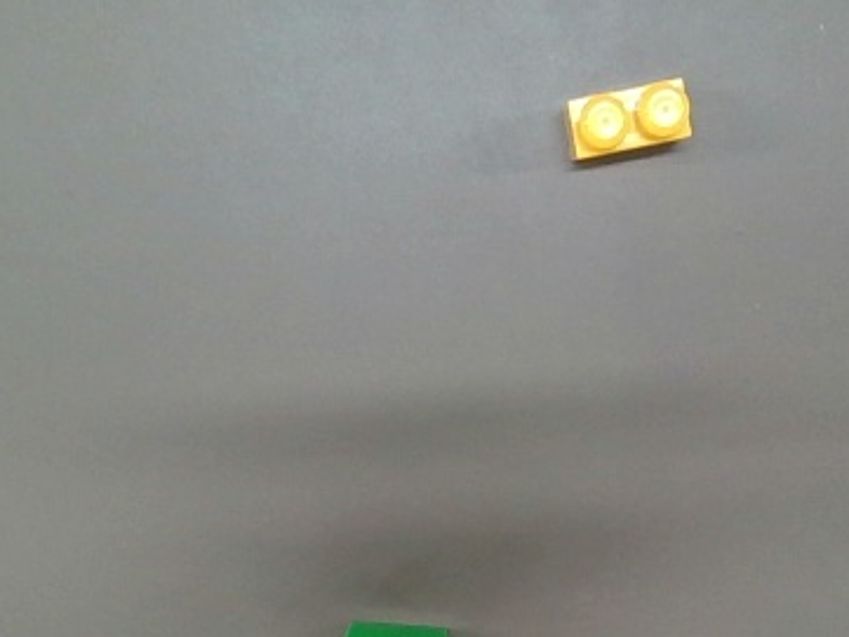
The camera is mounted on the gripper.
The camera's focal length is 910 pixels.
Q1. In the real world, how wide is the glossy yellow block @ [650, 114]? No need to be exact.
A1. 3 centimeters.

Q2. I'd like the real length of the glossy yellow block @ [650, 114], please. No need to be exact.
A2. 6 centimeters.

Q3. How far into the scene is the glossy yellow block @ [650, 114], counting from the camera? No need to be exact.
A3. 48 centimeters.

